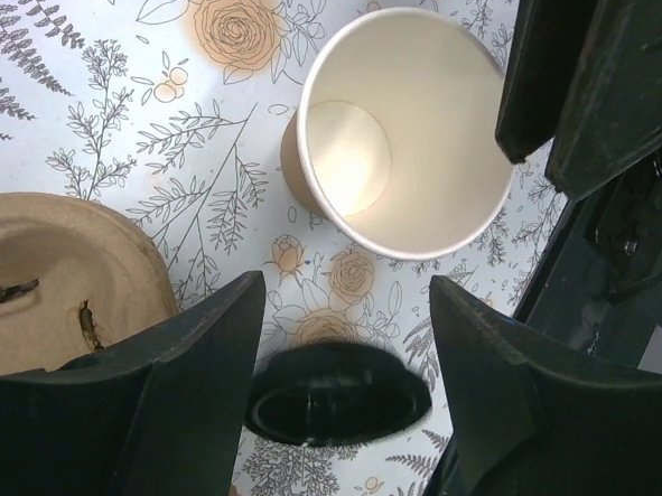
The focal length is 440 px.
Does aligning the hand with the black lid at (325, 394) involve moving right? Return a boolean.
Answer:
False
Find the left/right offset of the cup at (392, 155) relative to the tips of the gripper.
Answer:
2.4 cm right.
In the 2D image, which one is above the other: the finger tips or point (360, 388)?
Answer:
The finger tips.
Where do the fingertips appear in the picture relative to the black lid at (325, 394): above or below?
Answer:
Above.
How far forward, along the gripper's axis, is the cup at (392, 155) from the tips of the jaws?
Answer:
About 10.3 cm.
